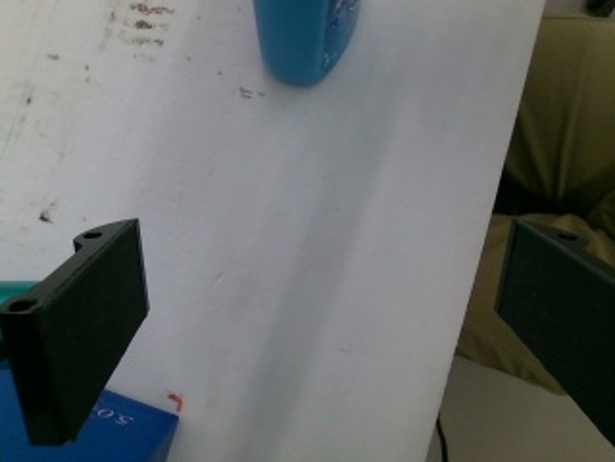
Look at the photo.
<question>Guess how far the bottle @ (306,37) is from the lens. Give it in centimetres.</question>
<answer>20.0</answer>
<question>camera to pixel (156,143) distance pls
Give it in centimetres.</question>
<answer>24.8</answer>
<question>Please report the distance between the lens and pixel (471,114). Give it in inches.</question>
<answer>10.0</answer>
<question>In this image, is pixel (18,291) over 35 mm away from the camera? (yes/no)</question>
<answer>Yes.</answer>
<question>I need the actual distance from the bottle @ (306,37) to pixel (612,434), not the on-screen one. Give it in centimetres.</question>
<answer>18.7</answer>
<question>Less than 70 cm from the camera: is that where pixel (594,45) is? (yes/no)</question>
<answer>Yes.</answer>
